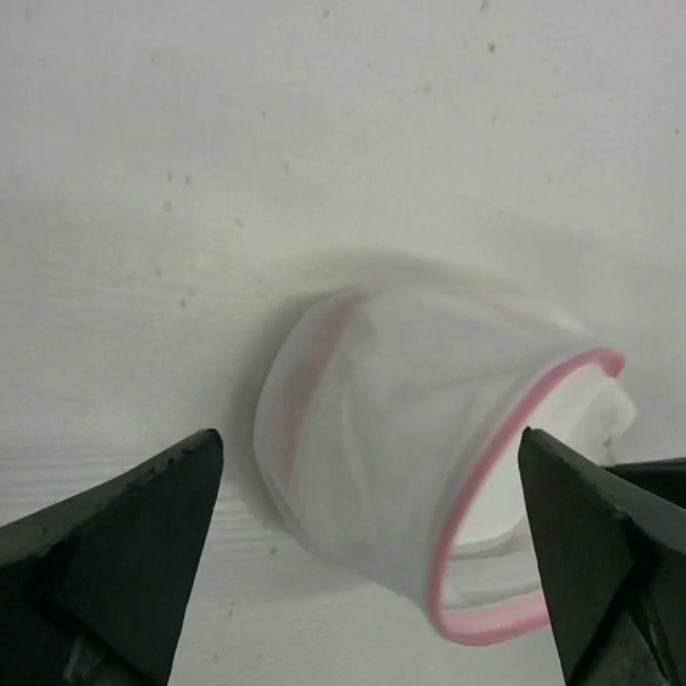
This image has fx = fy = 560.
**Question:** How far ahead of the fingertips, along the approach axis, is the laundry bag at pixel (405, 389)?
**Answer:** 67mm

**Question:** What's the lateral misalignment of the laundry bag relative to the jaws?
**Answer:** Right: 7mm

